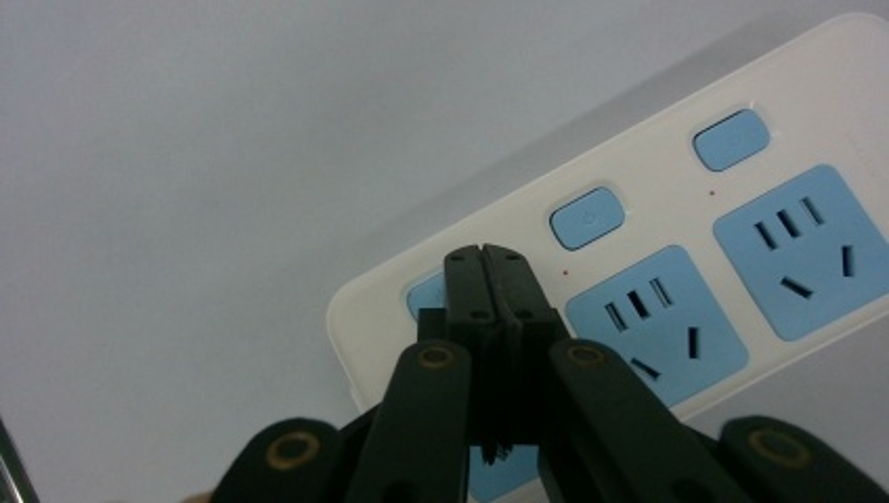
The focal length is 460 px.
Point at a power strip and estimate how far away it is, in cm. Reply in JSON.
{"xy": [699, 235], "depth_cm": 11.7}
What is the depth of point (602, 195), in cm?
12.0
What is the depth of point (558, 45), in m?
0.157
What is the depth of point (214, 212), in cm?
16.2
